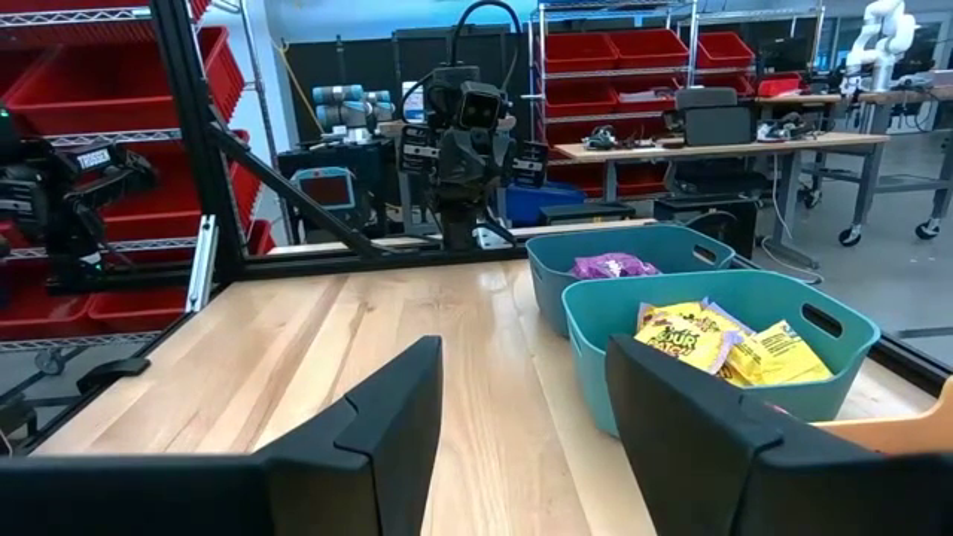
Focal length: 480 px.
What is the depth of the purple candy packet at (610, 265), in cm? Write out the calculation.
Physical span ≈ 7.9 cm
Edge pixels: (573, 268), (646, 263)
Apparent span = √((646 - 573)² + (268 - 263)²) = 73 px
Depth = focal length × physical span / apparent span = 480 × 7.9 / 73 = 51.9 cm
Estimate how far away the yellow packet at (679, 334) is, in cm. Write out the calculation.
Physical span ≈ 6.7 cm
Edge pixels: (648, 321), (726, 355)
Apparent span = √((726 - 648)² + (355 - 321)²) = 85 px
Depth = focal length × physical span / apparent span = 480 × 6.7 / 85 = 37.8 cm
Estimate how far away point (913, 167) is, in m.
4.002
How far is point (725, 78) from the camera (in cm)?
364.7
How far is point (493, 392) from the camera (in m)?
0.424
